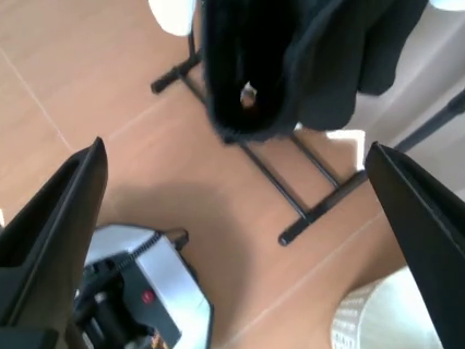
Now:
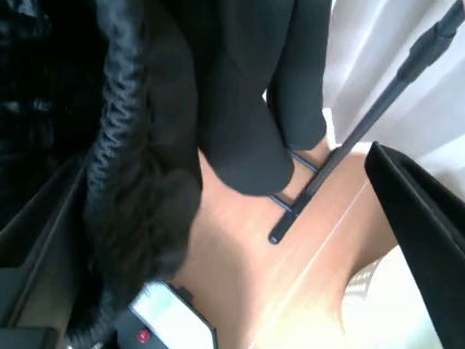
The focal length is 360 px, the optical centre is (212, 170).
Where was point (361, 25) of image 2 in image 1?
[417, 58]
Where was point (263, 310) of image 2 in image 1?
[258, 304]
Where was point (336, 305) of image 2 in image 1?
[328, 317]
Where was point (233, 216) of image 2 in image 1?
[249, 210]
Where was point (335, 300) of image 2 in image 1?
[328, 311]
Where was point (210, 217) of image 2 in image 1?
[228, 206]
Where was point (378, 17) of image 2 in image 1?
[435, 54]
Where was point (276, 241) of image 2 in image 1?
[285, 243]
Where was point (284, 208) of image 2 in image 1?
[299, 214]
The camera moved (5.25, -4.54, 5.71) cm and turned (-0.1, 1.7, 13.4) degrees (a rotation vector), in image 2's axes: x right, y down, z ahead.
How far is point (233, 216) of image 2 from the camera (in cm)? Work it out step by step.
Match in image 1: (249, 210)
Lens distortion: small
With the camera's turn undone = (249, 210) rotated by (0.1, -1.7, -13.4) degrees = (246, 201)
Shift in y = 201 - 216 = -15 px
Pixels from centre = 201 - 170 = 31 px
Depth = (focal length · move down - pixels from centre · move ahead) / shift = (360 · (-4.54) - 31 · 5.71) / (-15) = (-1634.4 - 177.01) / (-15) = -1811.41 / (-15) = 120.8 cm
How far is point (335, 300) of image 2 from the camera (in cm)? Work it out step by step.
Match in image 1: (328, 311)
Lens distortion: small
With the camera's turn undone = (328, 311) rotated by (0.1, -1.7, -13.4) degrees = (345, 280)
Shift in y = 280 - 300 = -20 px
Pixels from centre = 280 - 170 = 110 px
Depth = (focal length · move down - pixels from centre · move ahead) / shift = (360 · (-4.54) - 110 · 5.71) / (-20) = (-1634.4 - 628.1) / (-20) = -2262.5 / (-20) = 113.1 cm
